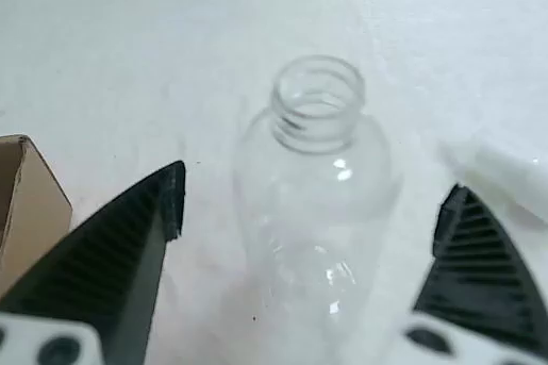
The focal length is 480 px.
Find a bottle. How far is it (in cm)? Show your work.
Position in the image: (317, 181)
Edges: (236, 168), (389, 212)
Apparent size = sqrt((389 - 236)**2 + (212 - 168)**2) = 159 px
Real size ~ 7.6 cm
Distance = focal length * real size / apparent size = 480 * 7.6 / 159 = 22.9 cm
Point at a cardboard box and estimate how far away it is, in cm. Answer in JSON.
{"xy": [26, 209], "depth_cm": 18.3}
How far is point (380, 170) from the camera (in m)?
0.236
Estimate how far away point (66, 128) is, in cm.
28.0
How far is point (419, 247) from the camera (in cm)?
20.8
